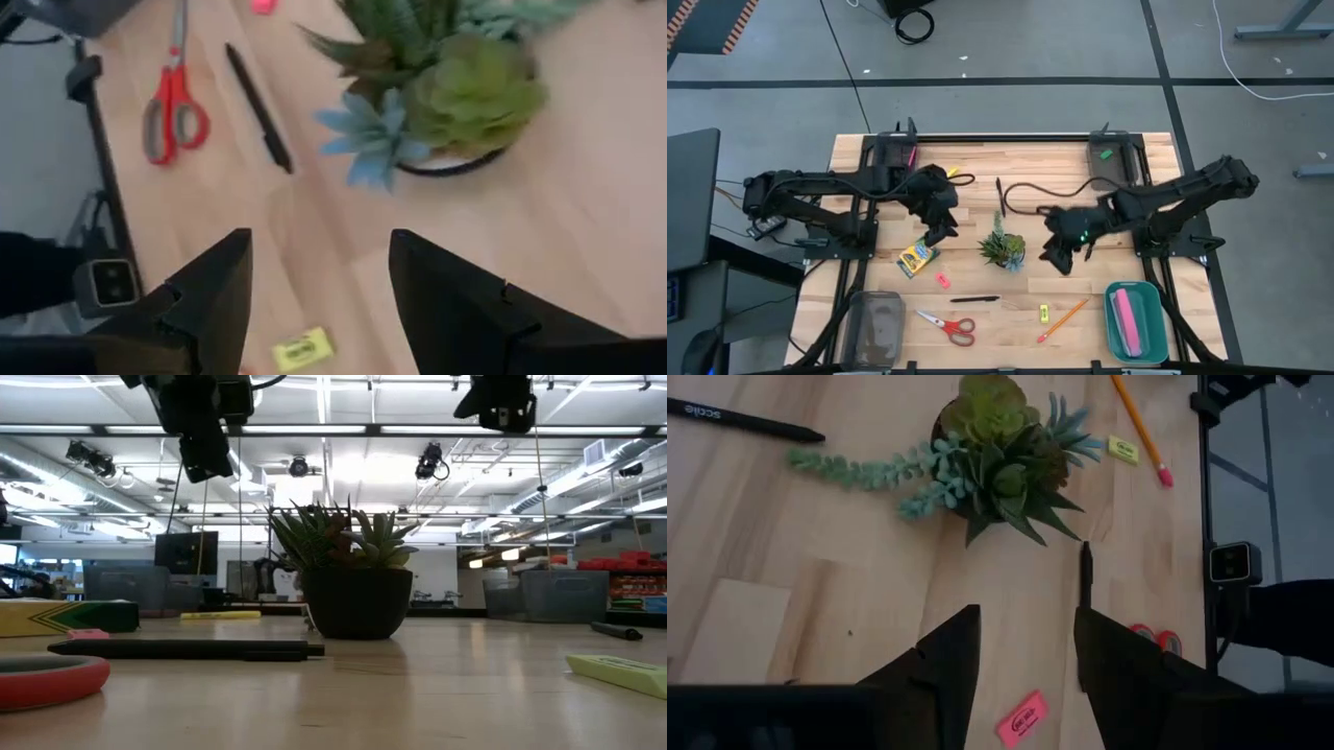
Question: Is moving up or moving down in the wrist cam view what aims the gripper at the yellow eraser @ (301,350)?
Options: down | up
Answer: down

Question: Does the red-handled scissors @ (176,116) lie on the left-hand or right-hand side of the gripper?
Options: right | left
Answer: left

Question: How much further along its pointing direction must the tool tip go to reach the level of the red-handled scissors @ (176,116)?
Options: 25.5 inches | 12.4 inches
Answer: 12.4 inches

Question: Give the along-axis distance from the fingertip plane to the yellow eraser @ (301,350).
Options: 6.1 inches | 10.2 inches
Answer: 6.1 inches

